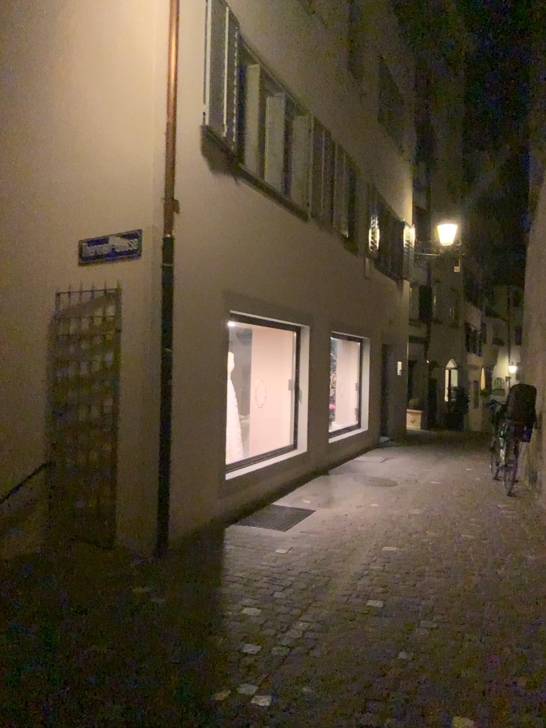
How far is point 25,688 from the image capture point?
2.80 m

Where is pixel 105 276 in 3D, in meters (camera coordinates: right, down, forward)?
(-1.31, -0.63, 4.76)

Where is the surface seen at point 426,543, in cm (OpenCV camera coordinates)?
(127, 154, 498)

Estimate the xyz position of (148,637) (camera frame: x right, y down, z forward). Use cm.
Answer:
(-69, 155, 335)

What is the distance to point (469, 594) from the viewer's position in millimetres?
3992

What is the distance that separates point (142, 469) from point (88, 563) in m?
0.77

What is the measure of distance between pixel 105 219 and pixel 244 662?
3322 mm

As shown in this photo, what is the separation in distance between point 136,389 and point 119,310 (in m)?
0.64

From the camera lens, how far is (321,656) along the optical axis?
320 centimetres

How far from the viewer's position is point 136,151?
4789 mm

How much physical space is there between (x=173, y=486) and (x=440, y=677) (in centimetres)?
259

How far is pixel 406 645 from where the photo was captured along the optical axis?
3.31 meters

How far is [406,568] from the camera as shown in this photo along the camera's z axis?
175 inches

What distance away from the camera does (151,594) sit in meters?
3.94

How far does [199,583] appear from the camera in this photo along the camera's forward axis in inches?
164

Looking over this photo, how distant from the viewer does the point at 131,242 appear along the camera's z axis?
4.73 m
